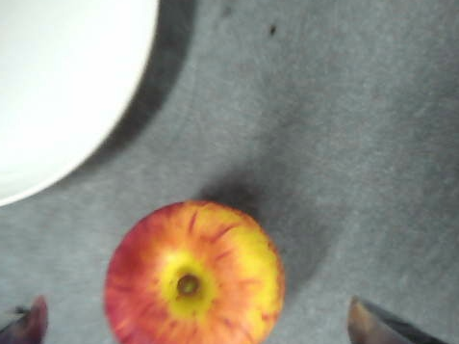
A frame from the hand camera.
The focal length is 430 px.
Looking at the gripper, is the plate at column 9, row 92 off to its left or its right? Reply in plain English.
To center on the plate at column 9, row 92, the arm must translate left.
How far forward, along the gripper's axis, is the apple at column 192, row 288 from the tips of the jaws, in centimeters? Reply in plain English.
The forward offset of the apple at column 192, row 288 from the gripper's fingertips along the tool axis is 2.1 centimeters.
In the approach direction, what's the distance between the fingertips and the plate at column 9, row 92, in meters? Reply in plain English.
Projected onto the approach axis, the distance from the fingertips to the plate at column 9, row 92 comes to 0.124 meters.
